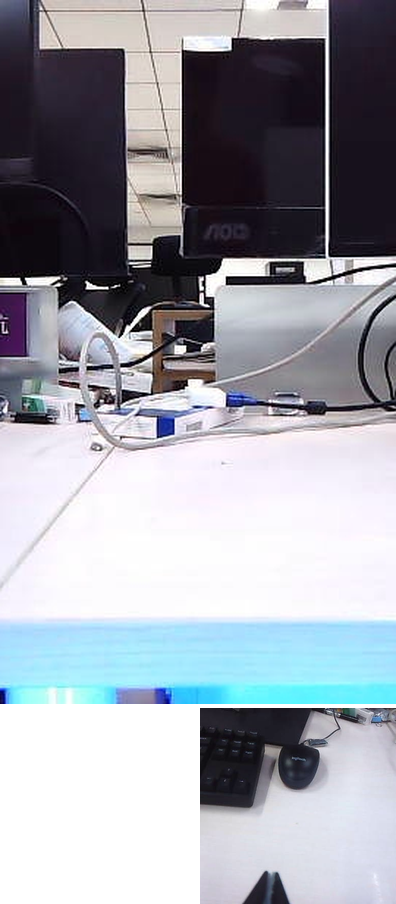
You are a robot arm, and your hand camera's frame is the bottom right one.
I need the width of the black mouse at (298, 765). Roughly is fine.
I'd estimate 59 mm.
